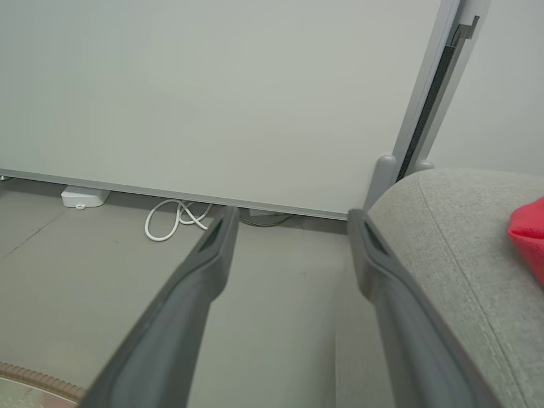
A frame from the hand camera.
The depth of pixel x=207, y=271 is 8.0 centimetres.
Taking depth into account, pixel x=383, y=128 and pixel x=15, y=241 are 80.6 centimetres apart.
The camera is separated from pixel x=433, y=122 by 50.7 centimetres.
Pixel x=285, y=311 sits 51.8 centimetres from the camera.
